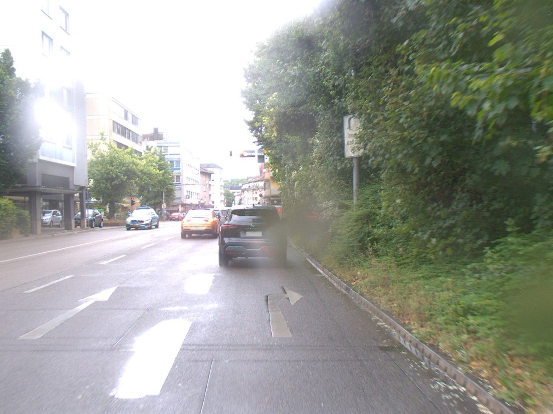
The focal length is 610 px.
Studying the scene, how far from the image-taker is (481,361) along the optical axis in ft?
17.9

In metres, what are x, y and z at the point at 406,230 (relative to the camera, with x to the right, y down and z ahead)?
(1.83, 0.32, 8.55)

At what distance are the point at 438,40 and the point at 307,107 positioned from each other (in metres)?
9.28

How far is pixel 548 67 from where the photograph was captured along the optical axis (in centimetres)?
447

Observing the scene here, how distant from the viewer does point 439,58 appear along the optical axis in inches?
260

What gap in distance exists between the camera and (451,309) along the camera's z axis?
6679mm

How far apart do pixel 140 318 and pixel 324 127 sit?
23.0 ft

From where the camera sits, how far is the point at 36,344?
6.93 meters

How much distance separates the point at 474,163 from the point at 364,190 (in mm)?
5573

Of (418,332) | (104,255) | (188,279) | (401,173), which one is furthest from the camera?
(104,255)

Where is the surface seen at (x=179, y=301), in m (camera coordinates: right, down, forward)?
(-1.60, 1.50, 10.01)

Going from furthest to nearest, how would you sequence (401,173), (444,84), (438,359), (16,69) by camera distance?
1. (16,69)
2. (401,173)
3. (438,359)
4. (444,84)

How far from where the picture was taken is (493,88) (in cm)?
452

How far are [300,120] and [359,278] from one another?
809 cm

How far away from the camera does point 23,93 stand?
36.2m

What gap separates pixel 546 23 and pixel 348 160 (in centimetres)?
841

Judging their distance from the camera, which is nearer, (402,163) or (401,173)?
(402,163)

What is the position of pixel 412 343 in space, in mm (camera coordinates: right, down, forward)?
(1555, 1495, 6932)

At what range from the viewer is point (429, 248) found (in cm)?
766

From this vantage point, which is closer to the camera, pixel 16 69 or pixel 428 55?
pixel 428 55

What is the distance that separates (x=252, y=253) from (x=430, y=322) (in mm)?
8384

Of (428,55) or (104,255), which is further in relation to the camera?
(104,255)

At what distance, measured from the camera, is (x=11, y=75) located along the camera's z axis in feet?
117
